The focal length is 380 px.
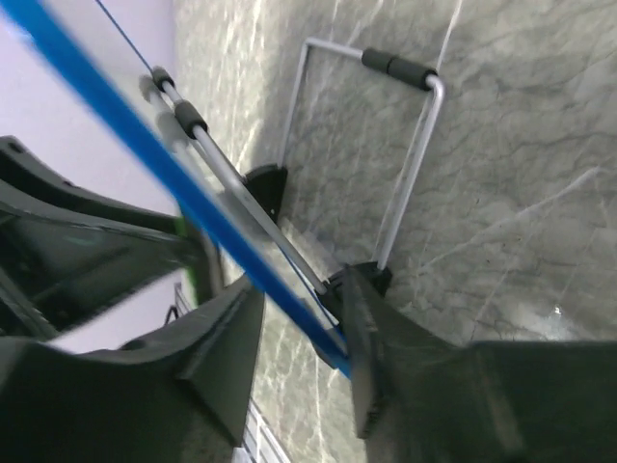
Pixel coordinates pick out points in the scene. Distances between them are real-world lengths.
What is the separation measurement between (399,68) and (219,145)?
1.177ft

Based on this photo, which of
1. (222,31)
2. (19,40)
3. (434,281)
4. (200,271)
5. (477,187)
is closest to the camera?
(477,187)

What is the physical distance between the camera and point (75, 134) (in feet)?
2.33

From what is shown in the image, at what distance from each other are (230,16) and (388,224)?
35.9cm

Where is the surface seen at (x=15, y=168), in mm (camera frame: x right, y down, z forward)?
(-162, -33, 202)

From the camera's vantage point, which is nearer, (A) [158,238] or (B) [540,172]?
(B) [540,172]

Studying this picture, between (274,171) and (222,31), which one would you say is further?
(222,31)

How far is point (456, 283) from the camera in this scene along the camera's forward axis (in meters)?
0.17

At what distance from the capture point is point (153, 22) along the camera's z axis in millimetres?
749

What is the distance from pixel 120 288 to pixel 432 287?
0.532 feet

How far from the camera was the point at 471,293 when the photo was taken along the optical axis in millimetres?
166

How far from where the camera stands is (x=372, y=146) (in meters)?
0.22

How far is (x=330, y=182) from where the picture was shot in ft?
0.86

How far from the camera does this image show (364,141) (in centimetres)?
22.6

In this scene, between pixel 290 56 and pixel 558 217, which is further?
pixel 290 56

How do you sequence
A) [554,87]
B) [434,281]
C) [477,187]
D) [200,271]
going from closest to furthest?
[554,87] → [477,187] → [434,281] → [200,271]

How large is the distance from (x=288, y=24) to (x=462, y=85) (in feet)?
0.64

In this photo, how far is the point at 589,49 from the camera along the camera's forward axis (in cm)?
12.1

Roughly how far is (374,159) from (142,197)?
26.89 inches

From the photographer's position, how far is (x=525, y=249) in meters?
0.14

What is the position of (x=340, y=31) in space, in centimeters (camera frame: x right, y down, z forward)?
(1.6, -12.7, 24.2)

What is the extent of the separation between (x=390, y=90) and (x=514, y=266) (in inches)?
4.42

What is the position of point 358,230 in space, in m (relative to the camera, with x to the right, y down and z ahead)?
(0.026, 0.000, 0.237)
